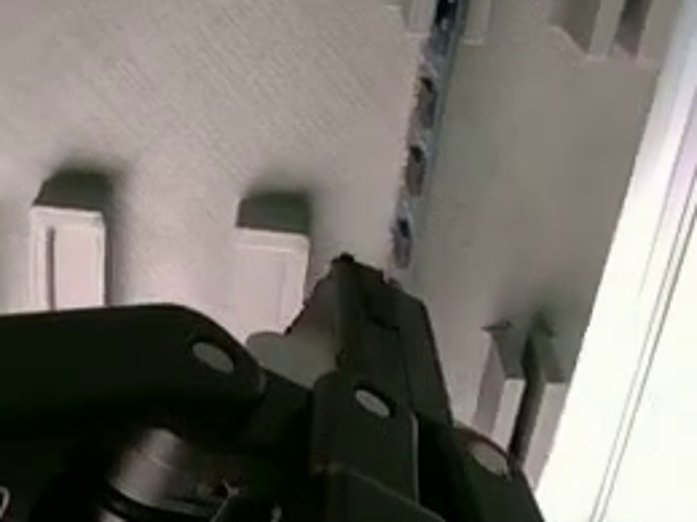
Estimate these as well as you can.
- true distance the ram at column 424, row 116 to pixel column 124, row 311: 133 mm
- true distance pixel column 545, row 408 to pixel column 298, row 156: 83 mm
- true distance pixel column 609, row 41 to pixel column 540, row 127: 36 mm
